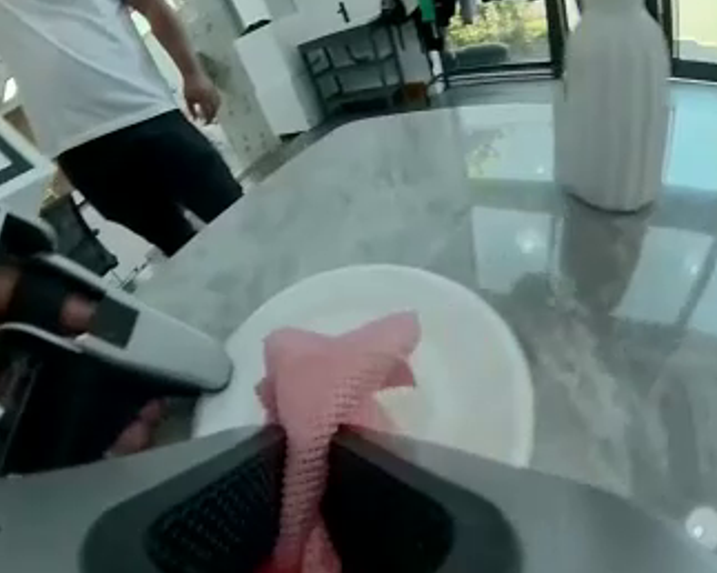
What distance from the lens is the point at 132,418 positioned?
13.9 centimetres

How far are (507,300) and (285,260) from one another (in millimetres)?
154

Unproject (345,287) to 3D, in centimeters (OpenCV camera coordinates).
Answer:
(-0.7, 0.1, 19.1)

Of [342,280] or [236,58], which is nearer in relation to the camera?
[342,280]

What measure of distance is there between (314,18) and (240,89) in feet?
3.36

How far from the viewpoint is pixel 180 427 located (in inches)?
6.38

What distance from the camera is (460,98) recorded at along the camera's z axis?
2.40m

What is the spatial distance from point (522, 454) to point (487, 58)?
10.987ft

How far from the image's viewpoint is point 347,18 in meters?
2.35

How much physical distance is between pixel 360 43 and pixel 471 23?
92.7cm

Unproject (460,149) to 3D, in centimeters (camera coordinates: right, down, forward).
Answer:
(9.8, -12.6, 29.5)

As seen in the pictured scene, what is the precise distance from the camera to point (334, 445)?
85 millimetres

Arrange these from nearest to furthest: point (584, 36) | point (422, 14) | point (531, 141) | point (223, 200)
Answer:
point (584, 36) → point (531, 141) → point (223, 200) → point (422, 14)

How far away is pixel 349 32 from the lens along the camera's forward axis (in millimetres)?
2145

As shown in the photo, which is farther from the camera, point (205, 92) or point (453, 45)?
point (453, 45)

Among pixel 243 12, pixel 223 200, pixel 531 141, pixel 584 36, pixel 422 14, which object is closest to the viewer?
pixel 584 36

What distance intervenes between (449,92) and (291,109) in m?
1.42

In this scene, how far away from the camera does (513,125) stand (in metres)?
0.30

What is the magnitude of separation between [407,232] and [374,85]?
9.880ft

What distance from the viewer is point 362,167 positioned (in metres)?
0.32

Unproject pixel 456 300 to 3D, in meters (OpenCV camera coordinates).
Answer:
(0.048, 0.007, 0.163)

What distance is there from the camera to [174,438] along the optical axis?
159mm

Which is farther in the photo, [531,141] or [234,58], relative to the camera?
[234,58]
